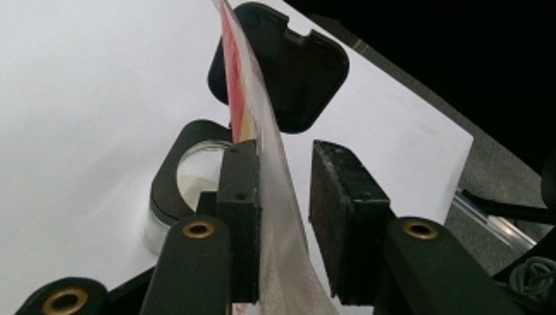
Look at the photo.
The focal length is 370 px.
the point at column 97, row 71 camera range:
32.6 centimeters.
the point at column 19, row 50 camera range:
30.7 centimeters.
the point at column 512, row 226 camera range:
137.8 centimeters.
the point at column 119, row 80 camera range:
33.0 centimeters.
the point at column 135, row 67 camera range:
34.2 centimeters.
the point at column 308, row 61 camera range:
20.8 centimeters.
